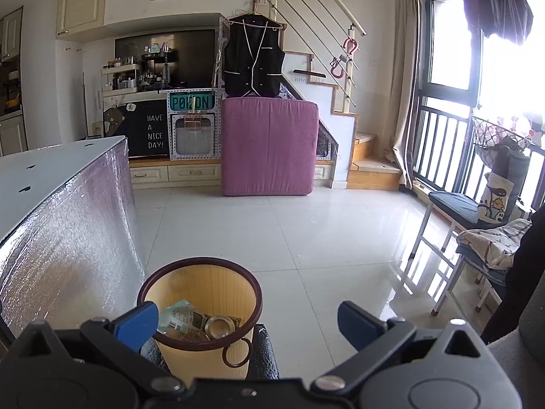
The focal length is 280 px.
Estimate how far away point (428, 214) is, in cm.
139.8
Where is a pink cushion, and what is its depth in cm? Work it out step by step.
Pixel: (268, 137)
Opposite edges: (221, 146), (316, 146)
Size in pixels = 316 − 221 = 95 px
Physical size ≈ 72.1 cm
Distance = focal length × physical size ÷ size in pixels = 280 × 72.1 ÷ 95 = 212.5 cm
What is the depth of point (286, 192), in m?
2.200
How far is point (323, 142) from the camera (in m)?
2.243
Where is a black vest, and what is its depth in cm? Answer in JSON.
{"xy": [253, 57], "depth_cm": 178.5}
